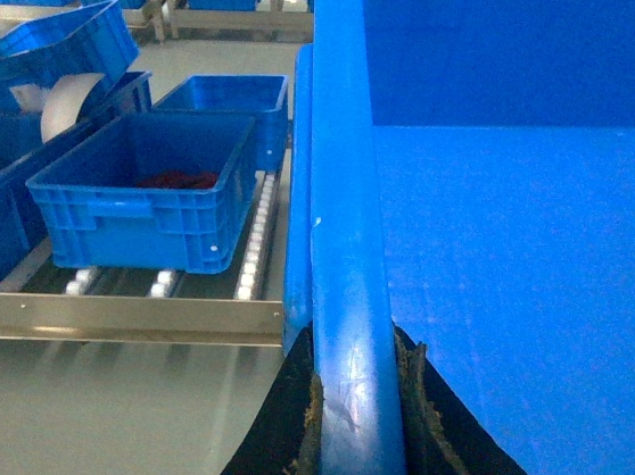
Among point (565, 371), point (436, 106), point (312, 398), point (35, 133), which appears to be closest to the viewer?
point (312, 398)

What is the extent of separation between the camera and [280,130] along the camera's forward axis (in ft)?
3.62

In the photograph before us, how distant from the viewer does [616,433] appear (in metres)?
0.22

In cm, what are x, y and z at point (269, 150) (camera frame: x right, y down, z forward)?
(-11.6, -21.0, 110.5)

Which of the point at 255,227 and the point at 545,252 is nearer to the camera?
the point at 545,252

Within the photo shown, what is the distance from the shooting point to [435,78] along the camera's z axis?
289mm

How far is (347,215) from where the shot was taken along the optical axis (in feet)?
0.32

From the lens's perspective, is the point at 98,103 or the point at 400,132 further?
the point at 98,103

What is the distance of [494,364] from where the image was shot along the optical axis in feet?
0.78

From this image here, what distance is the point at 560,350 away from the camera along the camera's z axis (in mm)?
242

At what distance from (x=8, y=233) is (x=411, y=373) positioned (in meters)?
0.89

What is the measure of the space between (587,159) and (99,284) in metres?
0.84

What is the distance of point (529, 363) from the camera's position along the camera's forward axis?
238mm

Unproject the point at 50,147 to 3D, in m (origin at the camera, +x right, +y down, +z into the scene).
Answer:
(-0.511, -0.174, 0.870)

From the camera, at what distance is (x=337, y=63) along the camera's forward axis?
5.14 inches

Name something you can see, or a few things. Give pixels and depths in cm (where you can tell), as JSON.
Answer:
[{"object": "smaller blue crate", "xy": [147, 189]}, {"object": "roller rails", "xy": [256, 234], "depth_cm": 101.1}]

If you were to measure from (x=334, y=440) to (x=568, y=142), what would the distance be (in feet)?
1.02

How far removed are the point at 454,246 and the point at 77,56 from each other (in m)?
1.01
